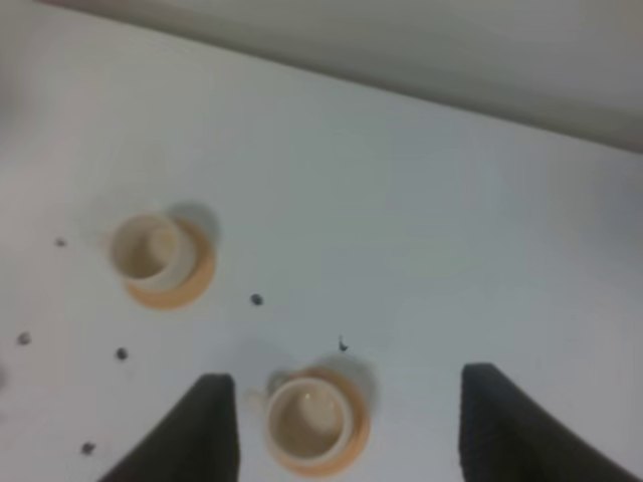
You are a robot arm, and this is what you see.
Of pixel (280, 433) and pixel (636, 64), pixel (280, 433) is lower.
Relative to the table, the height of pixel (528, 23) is 72 millimetres.
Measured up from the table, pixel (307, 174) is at 0 millimetres.
